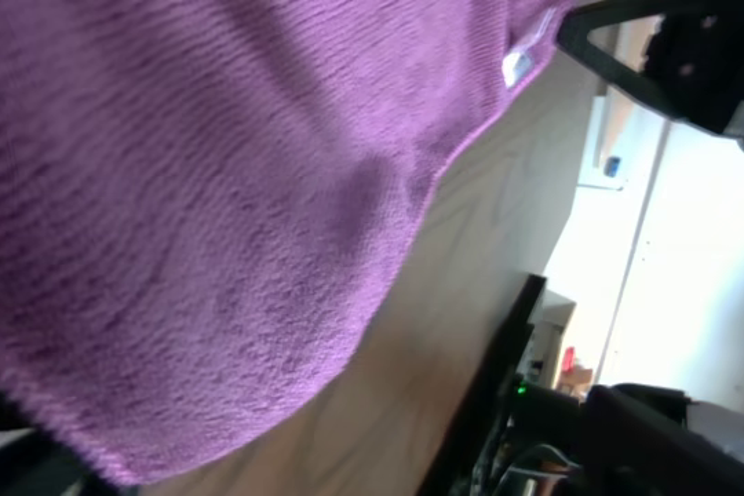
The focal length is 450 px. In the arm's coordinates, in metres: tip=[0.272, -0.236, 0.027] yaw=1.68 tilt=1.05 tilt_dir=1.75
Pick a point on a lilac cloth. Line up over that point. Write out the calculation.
Lilac cloth: pixel (188, 152)
Spot straight below the gripper: (228, 353)
Offset right in the image ≈ -0.004 m
Offset up in the image ≈ 0.051 m
Image right, in the arm's axes = (cos(yaw), sin(yaw)) = (cos(1.68), sin(1.68)) = (-0.109, 0.994)
Image up, in the arm's axes = (-sin(yaw), cos(yaw)) = (-0.994, -0.109)
Move = offset right × image right + offset up × image up = -0.004 × (-0.109, 0.994) + 0.051 × (-0.994, -0.109) = (-0.050, -0.010) m
New position = tip + move = (0.272, -0.236) + (-0.050, -0.010) = (0.222, -0.246) m
Length of the move = √((-0.050)² + (-0.010)²) = 0.051 m
Already lined up (within 0.02 m)? 0.051 ≥ 0.02, so no
